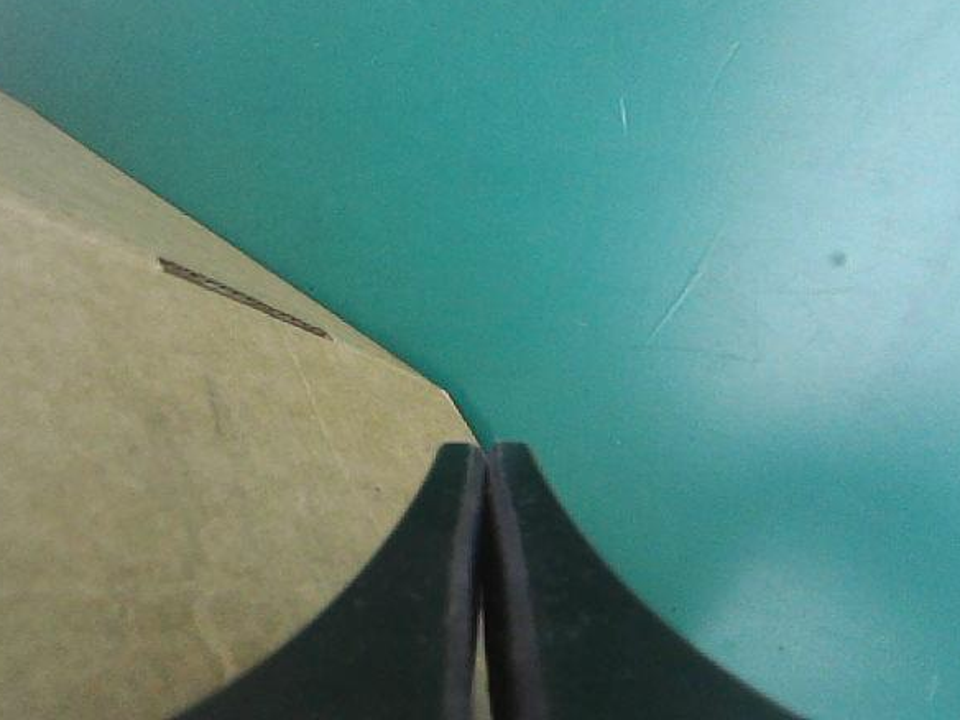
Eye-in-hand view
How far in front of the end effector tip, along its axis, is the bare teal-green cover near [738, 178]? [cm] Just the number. 12.1
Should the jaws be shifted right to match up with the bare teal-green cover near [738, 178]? Yes
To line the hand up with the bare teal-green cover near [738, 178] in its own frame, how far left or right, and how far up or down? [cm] right by 7.2, then up by 2.1
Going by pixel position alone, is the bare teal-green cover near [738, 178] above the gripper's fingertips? Yes
